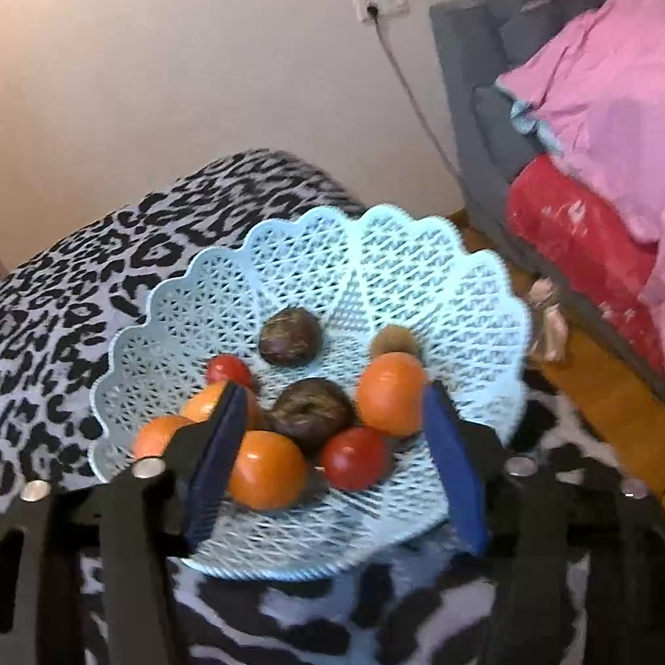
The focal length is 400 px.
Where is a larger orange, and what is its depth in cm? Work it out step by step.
Position in the image: (392, 384)
Edge pixels: (385, 432), (396, 352)
Size in pixels = sqrt((396 - 385)**2 + (432 - 352)**2) = 81 px
Actual size ~ 3.6 cm
Distance from the camera = focal length * actual size / size in pixels = 400 * 3.6 / 81 = 17.8 cm
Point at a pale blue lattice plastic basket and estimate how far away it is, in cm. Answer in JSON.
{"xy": [373, 272], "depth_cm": 24.8}
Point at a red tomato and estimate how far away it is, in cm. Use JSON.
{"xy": [355, 458], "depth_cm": 15.8}
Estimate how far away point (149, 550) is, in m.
0.052
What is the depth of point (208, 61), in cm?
101.5
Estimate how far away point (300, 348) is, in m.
0.224
